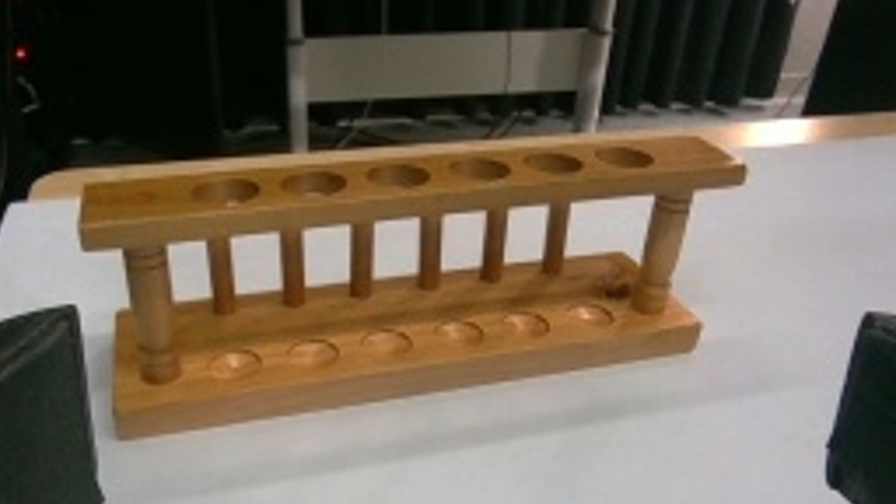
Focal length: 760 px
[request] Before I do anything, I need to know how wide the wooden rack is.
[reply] Approximately 91 millimeters.
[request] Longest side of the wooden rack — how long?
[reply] Approximately 217 millimeters.
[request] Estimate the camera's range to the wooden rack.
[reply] Approximately 296 millimeters.
